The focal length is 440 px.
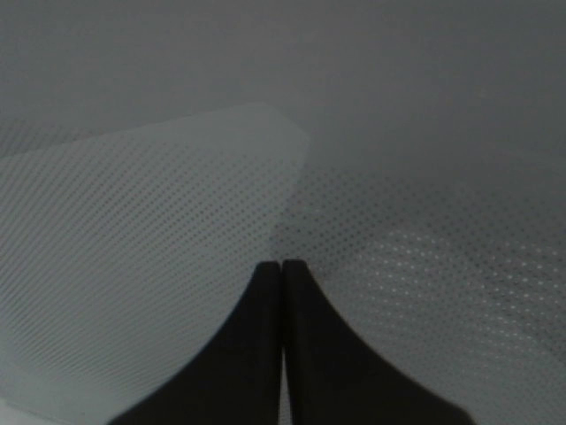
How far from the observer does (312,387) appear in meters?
0.065

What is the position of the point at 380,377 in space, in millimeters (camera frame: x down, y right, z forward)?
(28, 15, 67)

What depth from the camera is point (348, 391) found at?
63mm

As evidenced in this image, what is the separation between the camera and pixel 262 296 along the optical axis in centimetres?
9.7

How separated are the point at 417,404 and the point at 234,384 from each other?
2.6cm

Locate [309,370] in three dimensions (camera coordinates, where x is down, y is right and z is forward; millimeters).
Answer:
(28, 5, 70)

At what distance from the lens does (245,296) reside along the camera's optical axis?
9.8 cm

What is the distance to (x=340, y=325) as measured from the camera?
8.5cm

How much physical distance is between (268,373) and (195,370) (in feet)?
0.038

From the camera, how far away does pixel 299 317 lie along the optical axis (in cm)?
8.8

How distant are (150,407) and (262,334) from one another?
0.087 ft

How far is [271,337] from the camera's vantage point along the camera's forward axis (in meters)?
0.083

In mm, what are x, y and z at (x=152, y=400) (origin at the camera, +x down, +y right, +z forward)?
(29, -18, 63)

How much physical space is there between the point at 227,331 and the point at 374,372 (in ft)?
0.095

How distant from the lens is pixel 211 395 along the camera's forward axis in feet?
0.207

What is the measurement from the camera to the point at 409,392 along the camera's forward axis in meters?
0.063
